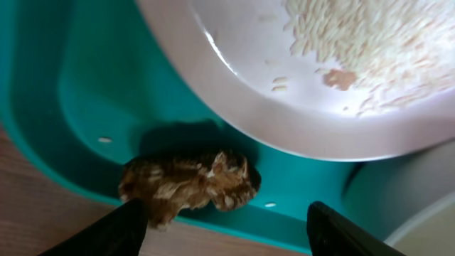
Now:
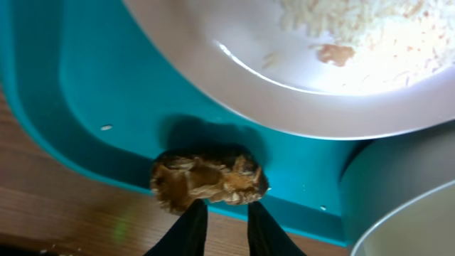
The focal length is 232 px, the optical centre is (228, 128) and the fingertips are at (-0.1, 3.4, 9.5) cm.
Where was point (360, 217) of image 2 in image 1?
[373, 230]
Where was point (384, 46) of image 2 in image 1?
[383, 73]
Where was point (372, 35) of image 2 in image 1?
[374, 62]
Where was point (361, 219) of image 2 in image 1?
[375, 231]
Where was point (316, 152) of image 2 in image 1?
[316, 172]
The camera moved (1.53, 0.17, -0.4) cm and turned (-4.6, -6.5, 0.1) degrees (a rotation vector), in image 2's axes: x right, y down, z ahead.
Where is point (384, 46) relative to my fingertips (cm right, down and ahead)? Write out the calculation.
Match in image 1: (383, 73)
Lens distortion: small
Corrected for the turn = (383, 73) rotated by (4.6, 6.5, -0.1) degrees = (429, 47)
Parallax in x = 429 - 384 = 45 px
Pixels from centre = 429 - 228 = 201 px
Depth = (focal length · move right - pixels from centre · move ahead) / parallax = (232 · 1.53 - 201 · (-0.4)) / 45 = (354.96 - (-80.4)) / 45 = 435.36 / 45 = 9.7 cm
Right of the camera = (x - centre x) · depth / focal length = (384 - 228) · 9.7 / 232 = 6.5 cm
Down from the camera = (y - centre y) · depth / focal length = (46 - 128) · 9.7 / 232 = -3.4 cm
Offset = (right, down, depth) - fingertips = (6.5, -3.4, 9.7) - (-0.1, 3.4, 9.5) = (6.6, -6.8, 0.2) cm
Would closing now pinch that exact spot? no
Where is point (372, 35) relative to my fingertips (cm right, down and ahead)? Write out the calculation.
Match in image 1: (374, 62)
Lens distortion: small
Corrected for the turn = (374, 62) rotated by (4.6, 6.5, -0.1) degrees = (419, 34)
Parallax in x = 419 - 372 = 47 px
Pixels from centre = 419 - 228 = 191 px
Depth = (focal length · move right - pixels from centre · move ahead) / parallax = (232 · 1.53 - 191 · (-0.4)) / 47 = (354.96 - (-76.4)) / 47 = 431.36 / 47 = 9.2 cm
Right of the camera ≈ 5.8 cm
Down from the camera ≈ -3.8 cm
Offset = (right, down, depth) - fingertips = (5.8, -3.8, 9.2) - (-0.1, 3.4, 9.5) = (5.9, -7.2, -0.3) cm
Would closing now pinch that exact spot? no
